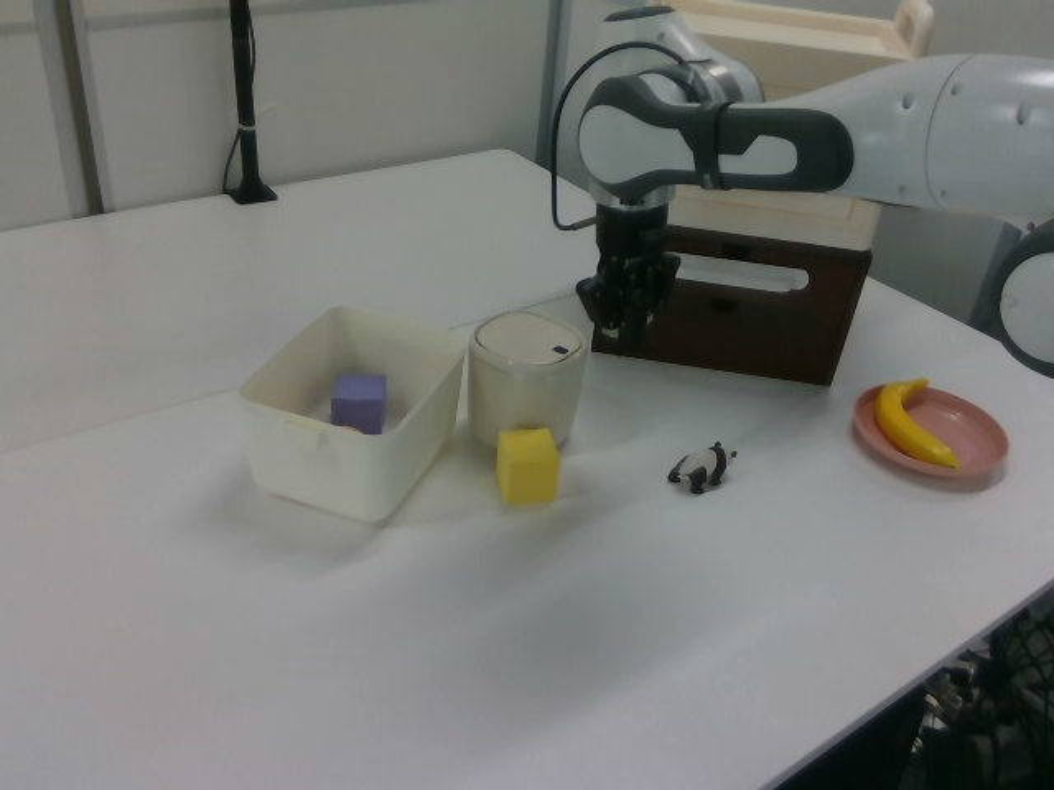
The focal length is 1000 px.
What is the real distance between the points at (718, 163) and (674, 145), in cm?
4.2
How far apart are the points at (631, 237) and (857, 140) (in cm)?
32.5
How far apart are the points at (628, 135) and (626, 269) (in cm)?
24.3
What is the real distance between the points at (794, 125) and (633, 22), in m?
0.244
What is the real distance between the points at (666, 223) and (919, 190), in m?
0.343
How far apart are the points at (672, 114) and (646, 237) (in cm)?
22.8
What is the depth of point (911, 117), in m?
0.688
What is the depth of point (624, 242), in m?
1.010
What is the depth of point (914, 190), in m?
0.710
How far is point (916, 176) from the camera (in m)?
0.700
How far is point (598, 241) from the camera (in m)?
1.033
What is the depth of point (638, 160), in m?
0.821
